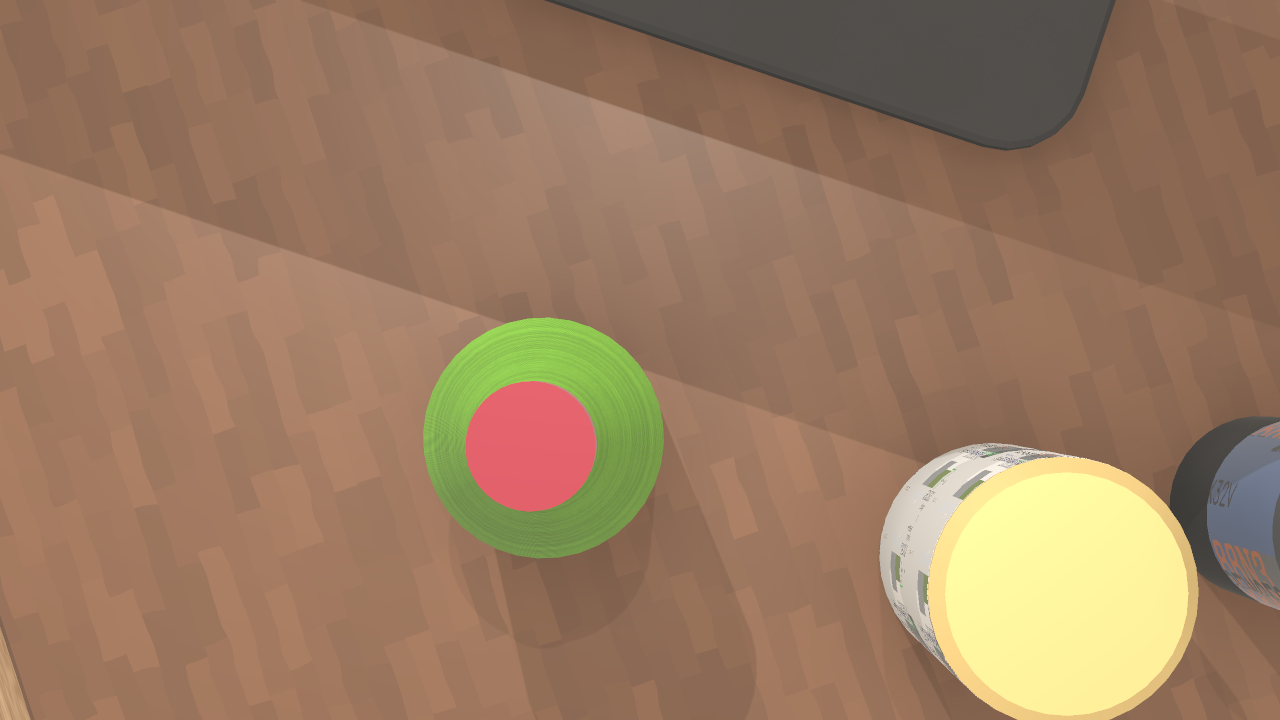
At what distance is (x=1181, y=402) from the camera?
60.6 cm

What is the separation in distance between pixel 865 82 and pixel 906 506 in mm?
139

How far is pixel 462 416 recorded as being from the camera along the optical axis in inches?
17.86

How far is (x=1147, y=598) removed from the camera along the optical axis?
1.625 ft

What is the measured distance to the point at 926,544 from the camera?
1.686ft

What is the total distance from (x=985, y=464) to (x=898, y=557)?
47mm

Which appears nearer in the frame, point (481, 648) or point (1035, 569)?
point (1035, 569)

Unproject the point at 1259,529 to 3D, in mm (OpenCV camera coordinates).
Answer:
(175, 48, 517)

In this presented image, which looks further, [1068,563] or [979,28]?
[979,28]

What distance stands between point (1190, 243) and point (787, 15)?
15.4cm

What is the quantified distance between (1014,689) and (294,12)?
31.8cm

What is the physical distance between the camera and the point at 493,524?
0.463m

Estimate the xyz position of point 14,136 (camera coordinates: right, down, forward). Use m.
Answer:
(-0.208, -0.074, 0.607)

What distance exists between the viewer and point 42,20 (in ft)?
1.991

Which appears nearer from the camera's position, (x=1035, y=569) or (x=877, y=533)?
(x=1035, y=569)

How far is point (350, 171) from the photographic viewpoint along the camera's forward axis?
0.607 meters

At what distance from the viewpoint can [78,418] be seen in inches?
23.85
